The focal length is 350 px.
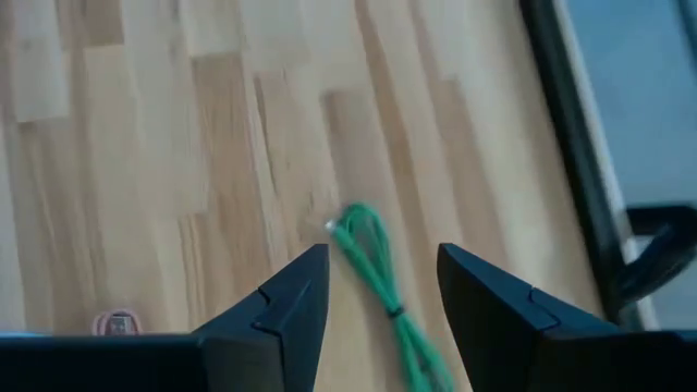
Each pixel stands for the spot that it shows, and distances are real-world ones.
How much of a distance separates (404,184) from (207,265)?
0.157 metres

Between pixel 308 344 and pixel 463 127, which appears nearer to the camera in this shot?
pixel 308 344

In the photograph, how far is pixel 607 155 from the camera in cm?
29.0

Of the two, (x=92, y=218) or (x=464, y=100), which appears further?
(x=464, y=100)

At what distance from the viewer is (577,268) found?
28.4 centimetres

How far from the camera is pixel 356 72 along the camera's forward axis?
0.281m

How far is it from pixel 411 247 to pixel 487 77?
15.6 centimetres

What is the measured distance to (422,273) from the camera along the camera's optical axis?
0.883ft

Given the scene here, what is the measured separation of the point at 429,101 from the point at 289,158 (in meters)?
0.121

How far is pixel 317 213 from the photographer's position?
0.870 feet

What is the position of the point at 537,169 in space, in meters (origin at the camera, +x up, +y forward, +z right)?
(0.024, 0.290, 0.151)

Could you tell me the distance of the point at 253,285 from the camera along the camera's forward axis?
0.254 metres

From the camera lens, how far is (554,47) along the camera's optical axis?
0.953 feet

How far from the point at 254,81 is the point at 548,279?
0.279 meters

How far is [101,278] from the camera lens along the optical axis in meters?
0.243

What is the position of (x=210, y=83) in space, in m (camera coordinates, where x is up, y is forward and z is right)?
(0.087, 0.267, -0.109)

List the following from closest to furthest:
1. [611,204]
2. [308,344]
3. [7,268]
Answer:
[308,344], [7,268], [611,204]
